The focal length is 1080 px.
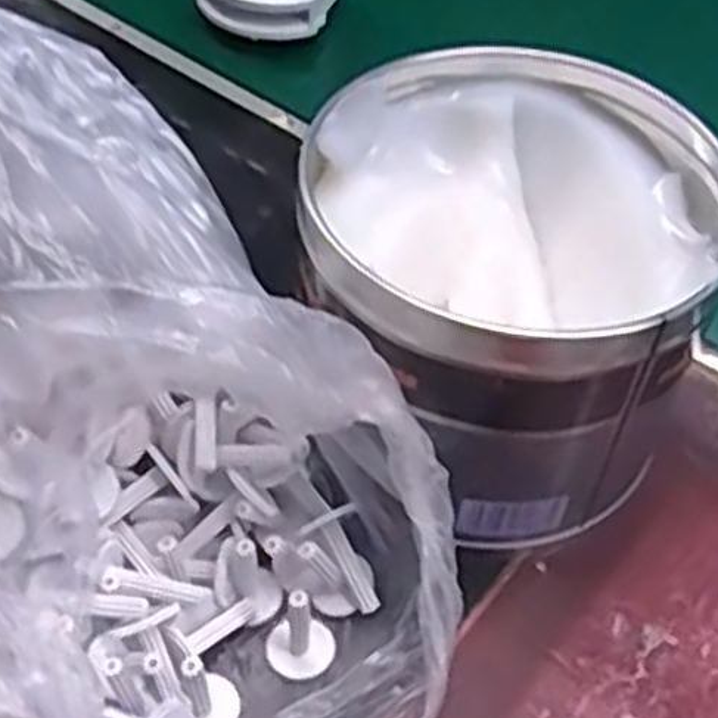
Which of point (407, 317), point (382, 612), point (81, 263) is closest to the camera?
point (81, 263)

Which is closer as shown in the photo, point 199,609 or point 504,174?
point 199,609

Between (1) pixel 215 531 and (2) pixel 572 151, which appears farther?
(2) pixel 572 151

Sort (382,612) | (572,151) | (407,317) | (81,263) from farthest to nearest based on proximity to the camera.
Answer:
(572,151) > (382,612) > (407,317) > (81,263)

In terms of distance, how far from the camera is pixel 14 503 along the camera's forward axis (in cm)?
28.1

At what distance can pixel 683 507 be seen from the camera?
1.183 feet

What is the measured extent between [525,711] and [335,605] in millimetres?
64

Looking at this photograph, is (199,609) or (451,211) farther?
(451,211)

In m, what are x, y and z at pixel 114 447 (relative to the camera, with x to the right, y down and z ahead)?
(-0.071, 0.026, 0.312)

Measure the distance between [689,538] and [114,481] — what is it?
0.610 feet

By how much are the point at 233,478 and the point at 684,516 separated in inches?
5.98

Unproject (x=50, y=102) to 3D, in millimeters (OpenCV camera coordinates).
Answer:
(-90, -74, 317)

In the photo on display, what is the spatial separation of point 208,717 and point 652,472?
0.170 metres

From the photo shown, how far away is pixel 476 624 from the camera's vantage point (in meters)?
0.328

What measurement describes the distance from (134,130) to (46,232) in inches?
3.26

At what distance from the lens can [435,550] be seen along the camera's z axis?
0.935 feet

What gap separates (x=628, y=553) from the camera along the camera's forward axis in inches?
13.73

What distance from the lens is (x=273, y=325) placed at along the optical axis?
0.265m

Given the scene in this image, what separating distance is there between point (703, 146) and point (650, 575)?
0.133m

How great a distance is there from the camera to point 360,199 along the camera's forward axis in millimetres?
336

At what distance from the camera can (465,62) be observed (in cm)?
34.9

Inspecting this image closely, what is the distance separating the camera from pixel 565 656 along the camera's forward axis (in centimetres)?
32.2

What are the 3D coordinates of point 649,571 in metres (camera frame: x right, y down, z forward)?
(0.093, 0.068, 0.344)
